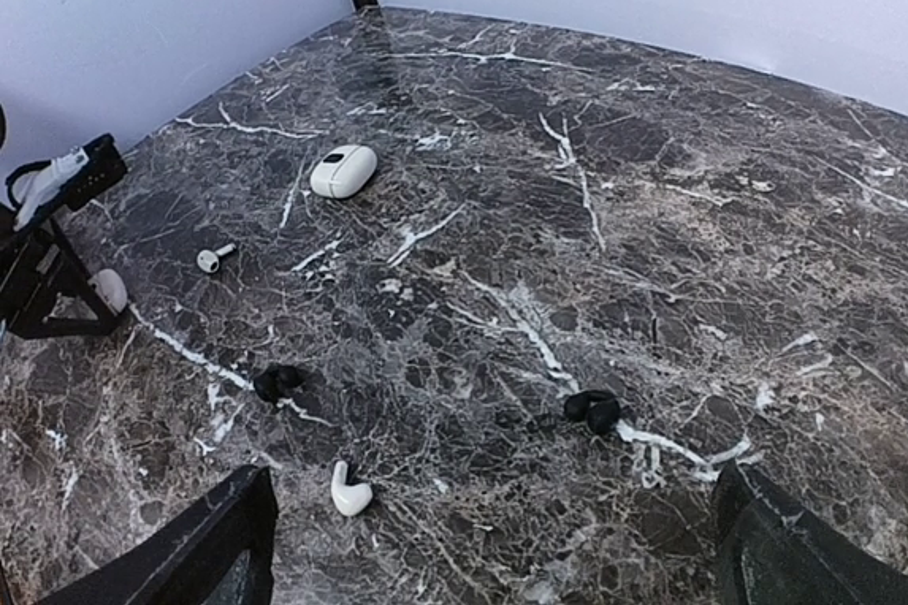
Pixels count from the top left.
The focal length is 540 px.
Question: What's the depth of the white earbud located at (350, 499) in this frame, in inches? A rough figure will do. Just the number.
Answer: 9

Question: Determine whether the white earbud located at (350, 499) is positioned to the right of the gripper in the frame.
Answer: no

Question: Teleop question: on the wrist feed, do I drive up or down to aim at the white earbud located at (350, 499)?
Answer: down

